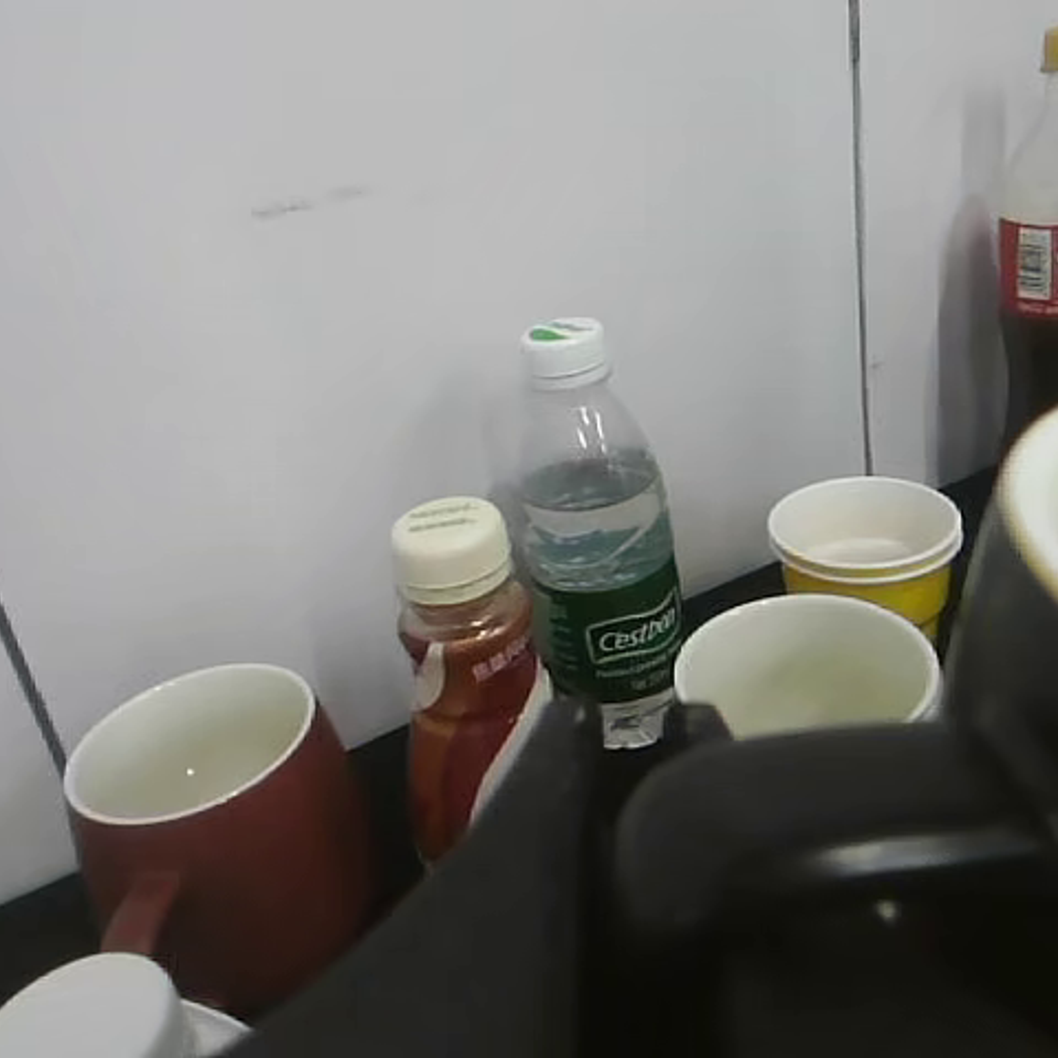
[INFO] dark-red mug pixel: (x=210, y=827)
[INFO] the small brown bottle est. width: 3.3 centimetres
